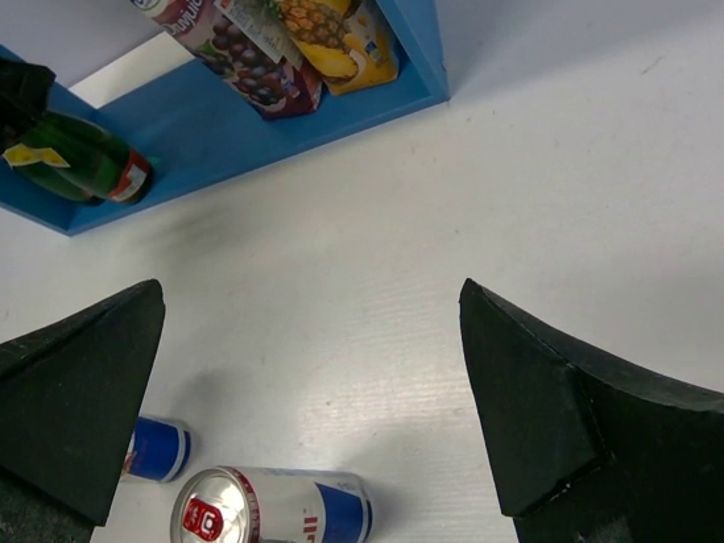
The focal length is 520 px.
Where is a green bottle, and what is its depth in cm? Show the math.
Pixel: (92, 158)
Edges: (74, 184), (104, 131)
Apparent size = √((104 - 74)² + (184 - 131)²) = 61 px
True size ≈ 6.4 cm
Distance = focal length · true size / apparent size = 520 · 6.4 / 61 = 54.6 cm
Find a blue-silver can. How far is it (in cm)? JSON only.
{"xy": [160, 446], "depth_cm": 41.2}
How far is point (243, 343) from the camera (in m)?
0.453
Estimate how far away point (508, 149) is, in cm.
39.6
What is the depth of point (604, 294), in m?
0.323
